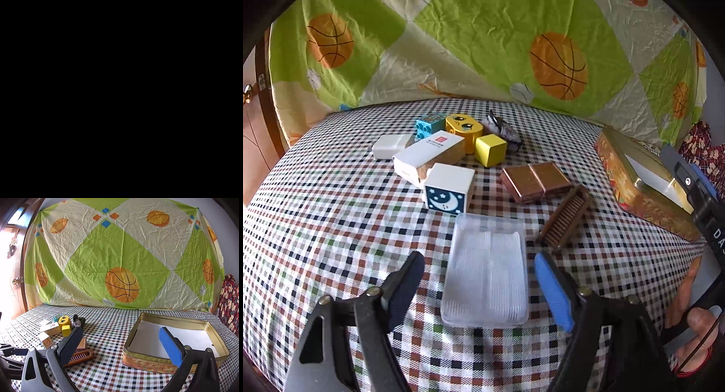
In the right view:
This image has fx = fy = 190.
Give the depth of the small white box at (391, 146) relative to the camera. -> Estimated at 19.9cm.
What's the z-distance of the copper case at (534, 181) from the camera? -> 18.5cm.
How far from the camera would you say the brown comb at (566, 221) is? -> Close to 16.1cm.
